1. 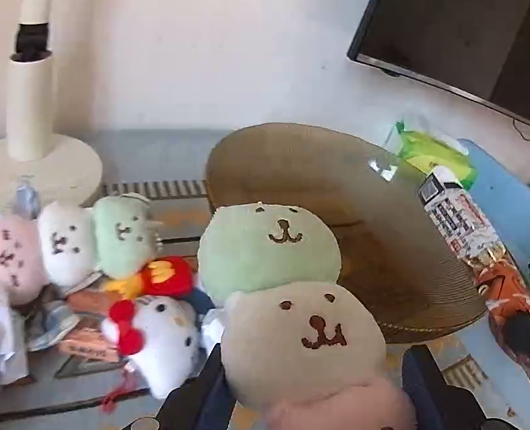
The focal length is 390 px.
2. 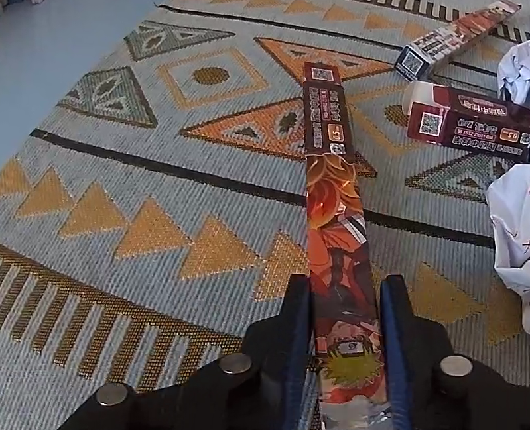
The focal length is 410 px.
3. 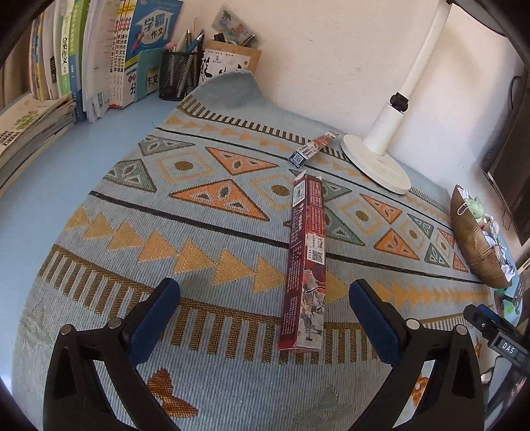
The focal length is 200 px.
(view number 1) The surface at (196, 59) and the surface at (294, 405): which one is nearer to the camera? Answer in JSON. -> {"result": "surface at (294, 405)"}
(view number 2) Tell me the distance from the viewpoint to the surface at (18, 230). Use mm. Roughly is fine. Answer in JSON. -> {"result_mm": 146}
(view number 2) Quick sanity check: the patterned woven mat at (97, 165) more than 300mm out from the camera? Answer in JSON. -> {"result": false}
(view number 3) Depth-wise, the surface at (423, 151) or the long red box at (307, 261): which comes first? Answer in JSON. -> {"result": "long red box at (307, 261)"}
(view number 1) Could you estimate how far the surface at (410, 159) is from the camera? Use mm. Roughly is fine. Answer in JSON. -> {"result_mm": 540}
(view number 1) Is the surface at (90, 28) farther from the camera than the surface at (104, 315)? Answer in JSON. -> {"result": true}
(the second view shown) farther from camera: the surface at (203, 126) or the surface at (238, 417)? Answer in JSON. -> {"result": "surface at (203, 126)"}
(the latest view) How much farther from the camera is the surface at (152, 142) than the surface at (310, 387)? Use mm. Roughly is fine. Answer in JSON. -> {"result_mm": 107}
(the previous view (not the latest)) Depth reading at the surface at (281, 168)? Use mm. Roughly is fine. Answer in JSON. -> {"result_mm": 165}
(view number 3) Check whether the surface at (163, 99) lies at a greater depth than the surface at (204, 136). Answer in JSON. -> {"result": true}
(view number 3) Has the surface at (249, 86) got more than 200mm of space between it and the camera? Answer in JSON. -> {"result": true}
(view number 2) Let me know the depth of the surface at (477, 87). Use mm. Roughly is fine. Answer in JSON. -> {"result_mm": 201}
